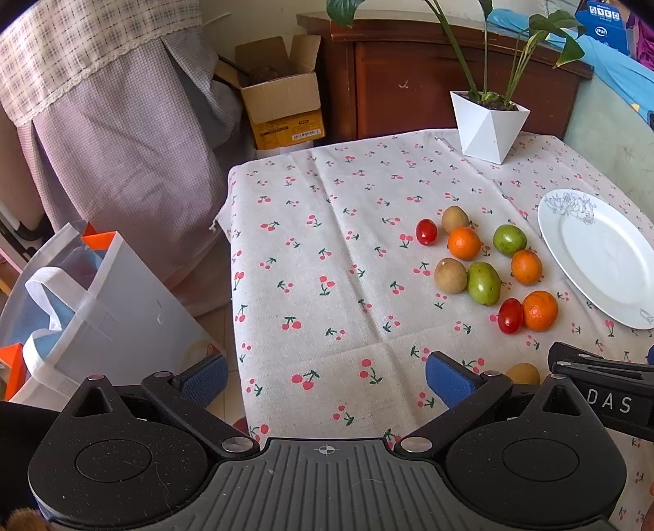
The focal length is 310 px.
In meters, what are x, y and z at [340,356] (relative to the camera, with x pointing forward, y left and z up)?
(0.204, -0.009, -0.051)

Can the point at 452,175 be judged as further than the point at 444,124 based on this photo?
No

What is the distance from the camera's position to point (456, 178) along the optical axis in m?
0.335

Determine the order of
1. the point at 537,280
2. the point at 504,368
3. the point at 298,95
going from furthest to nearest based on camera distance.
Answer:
the point at 298,95
the point at 537,280
the point at 504,368

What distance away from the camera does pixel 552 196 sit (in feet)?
0.927

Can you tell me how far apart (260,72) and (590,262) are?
27.89 inches

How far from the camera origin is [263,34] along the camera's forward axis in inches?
21.41

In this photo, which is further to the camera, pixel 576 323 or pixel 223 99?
pixel 223 99

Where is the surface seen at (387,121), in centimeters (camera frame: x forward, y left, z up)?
(38.8, -8.5, 23.0)

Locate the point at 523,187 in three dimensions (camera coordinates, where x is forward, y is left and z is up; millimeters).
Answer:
(319, -251, 122)

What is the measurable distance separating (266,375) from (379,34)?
1.250 feet

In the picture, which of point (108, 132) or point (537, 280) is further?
point (108, 132)

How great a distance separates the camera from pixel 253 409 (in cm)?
18.3

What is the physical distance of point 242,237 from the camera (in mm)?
282

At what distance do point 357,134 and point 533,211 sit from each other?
0.872 ft

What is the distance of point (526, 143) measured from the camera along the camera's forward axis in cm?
39.8

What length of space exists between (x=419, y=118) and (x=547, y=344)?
13.90 inches

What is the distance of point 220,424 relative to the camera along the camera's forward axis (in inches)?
2.66

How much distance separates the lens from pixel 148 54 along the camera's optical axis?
0.266 meters

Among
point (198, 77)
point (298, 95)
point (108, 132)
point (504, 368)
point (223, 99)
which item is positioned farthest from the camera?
point (298, 95)

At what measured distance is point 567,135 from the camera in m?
0.428

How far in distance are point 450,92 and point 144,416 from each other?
46.6cm

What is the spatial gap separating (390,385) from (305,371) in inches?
2.25
